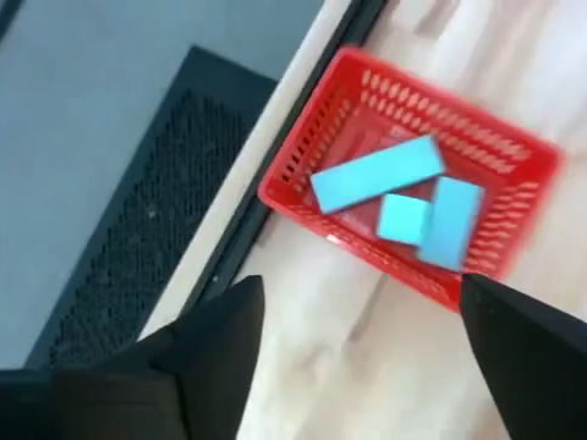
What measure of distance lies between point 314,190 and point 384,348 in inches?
4.90

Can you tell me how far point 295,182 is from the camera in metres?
0.276

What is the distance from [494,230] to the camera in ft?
0.810

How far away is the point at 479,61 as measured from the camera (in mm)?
287

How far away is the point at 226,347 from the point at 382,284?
0.724 ft

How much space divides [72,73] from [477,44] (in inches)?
55.85

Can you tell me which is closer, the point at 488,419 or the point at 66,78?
the point at 488,419

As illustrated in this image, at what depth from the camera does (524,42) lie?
0.924ft

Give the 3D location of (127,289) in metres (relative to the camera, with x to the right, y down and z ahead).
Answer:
(-0.290, 0.122, 0.719)

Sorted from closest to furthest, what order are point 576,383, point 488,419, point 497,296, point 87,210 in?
1. point 576,383
2. point 497,296
3. point 488,419
4. point 87,210

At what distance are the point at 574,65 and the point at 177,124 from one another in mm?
612

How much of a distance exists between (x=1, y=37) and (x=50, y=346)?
48.38 inches

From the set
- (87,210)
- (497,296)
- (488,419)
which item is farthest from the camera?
(87,210)

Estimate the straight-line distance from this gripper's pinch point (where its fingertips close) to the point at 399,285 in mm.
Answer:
185

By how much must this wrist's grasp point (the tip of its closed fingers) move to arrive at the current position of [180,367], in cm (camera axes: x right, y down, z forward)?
(-3.6, 0.2, -4.7)

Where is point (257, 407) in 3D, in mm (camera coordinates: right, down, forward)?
(-26, 139, 293)

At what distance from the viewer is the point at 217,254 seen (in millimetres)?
295

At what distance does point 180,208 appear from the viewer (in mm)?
710

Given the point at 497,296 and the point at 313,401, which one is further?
the point at 313,401

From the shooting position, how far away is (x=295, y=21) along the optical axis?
1.224 meters

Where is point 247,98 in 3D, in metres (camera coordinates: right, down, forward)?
(-0.079, -0.212, 0.700)

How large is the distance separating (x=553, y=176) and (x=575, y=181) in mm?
69

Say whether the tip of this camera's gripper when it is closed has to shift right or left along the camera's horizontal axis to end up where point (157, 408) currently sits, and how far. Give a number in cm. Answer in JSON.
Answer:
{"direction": "left", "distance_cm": 3.7}

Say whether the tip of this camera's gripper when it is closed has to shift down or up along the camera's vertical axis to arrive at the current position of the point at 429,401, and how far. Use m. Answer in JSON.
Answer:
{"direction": "down", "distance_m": 0.108}

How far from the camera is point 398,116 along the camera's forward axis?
0.280m

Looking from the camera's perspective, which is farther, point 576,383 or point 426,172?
point 426,172

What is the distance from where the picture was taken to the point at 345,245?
239mm
